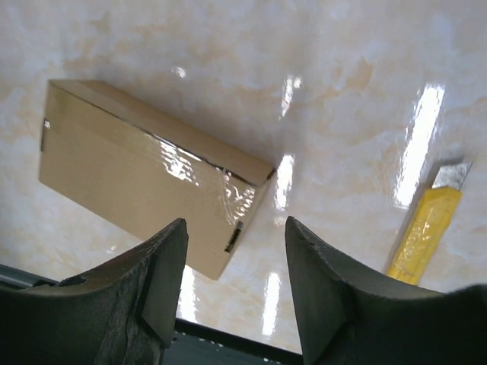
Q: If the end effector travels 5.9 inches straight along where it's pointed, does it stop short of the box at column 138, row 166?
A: no
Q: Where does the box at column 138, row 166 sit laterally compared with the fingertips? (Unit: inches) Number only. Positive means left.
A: 3.0
